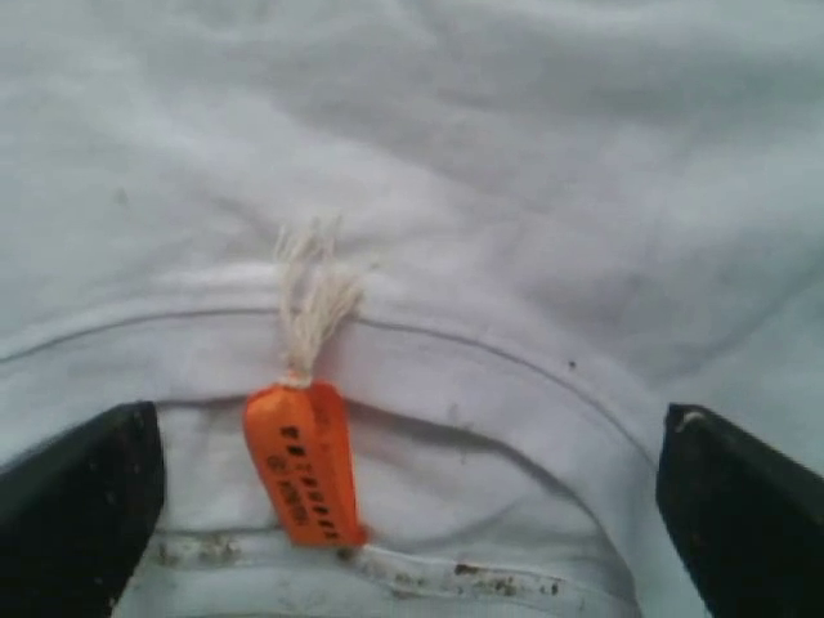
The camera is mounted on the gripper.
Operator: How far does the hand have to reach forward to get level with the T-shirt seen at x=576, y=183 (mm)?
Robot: Close to 18 mm.
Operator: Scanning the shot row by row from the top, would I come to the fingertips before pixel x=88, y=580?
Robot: Yes.
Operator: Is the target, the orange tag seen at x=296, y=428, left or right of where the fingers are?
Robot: From what I can see, left.
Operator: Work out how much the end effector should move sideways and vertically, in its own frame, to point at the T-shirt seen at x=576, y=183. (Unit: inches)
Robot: You'd move 1 in to the right and 2 in up.
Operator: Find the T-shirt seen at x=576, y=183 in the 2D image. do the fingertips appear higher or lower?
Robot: The fingertips are lower in the 2D image.
